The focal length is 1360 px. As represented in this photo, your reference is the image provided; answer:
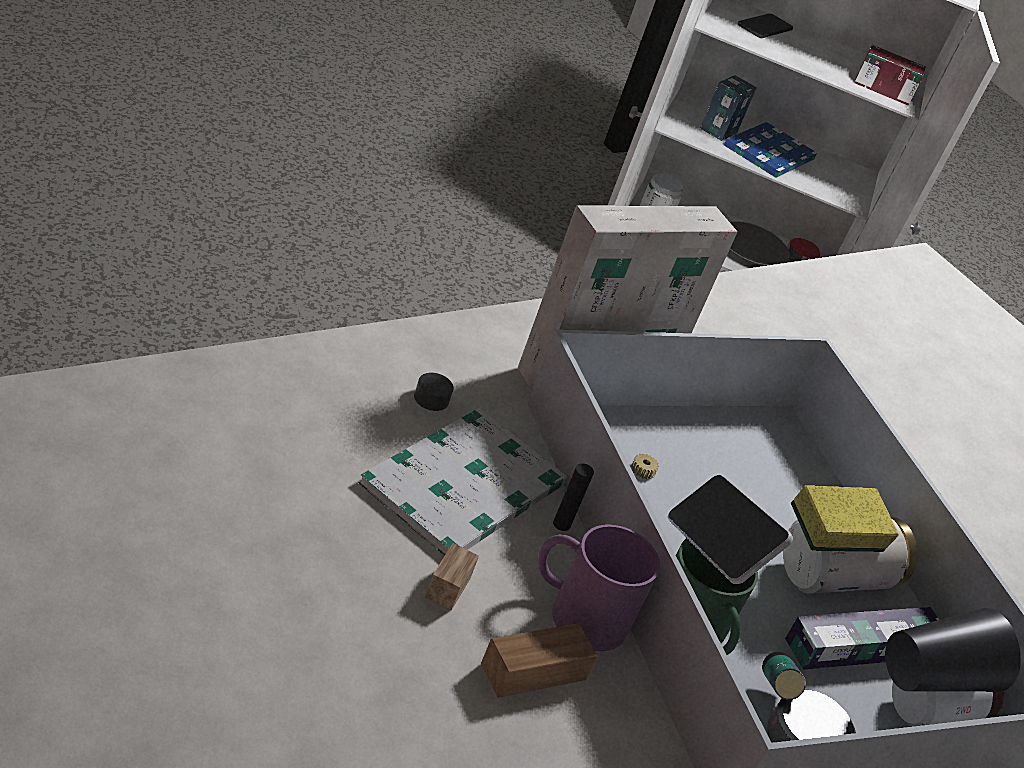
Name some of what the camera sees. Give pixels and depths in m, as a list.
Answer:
- cup [955, 654]: 1.367 m
- gear [644, 466]: 1.657 m

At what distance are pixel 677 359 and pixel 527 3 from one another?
9.319 feet

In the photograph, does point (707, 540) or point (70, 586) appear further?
point (707, 540)

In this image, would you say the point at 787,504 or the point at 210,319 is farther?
the point at 210,319

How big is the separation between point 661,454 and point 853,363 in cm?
44.9

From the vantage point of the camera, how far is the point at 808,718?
1384mm

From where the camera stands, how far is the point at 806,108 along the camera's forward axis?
11.089 ft

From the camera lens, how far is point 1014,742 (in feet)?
4.53

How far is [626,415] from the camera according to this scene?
174.9 cm

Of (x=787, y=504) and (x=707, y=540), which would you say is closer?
(x=707, y=540)

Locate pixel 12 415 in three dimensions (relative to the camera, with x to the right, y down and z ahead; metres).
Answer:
(-0.532, 0.034, 1.452)

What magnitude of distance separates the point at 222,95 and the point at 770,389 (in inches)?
77.97

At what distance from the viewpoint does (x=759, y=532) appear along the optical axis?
139.5 cm

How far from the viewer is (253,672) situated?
1284mm

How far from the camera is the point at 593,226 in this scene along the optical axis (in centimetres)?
158.8

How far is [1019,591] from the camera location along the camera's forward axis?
1.70 meters

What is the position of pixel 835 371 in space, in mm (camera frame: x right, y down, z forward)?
(422, -16, 1779)

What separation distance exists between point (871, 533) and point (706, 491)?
0.19m
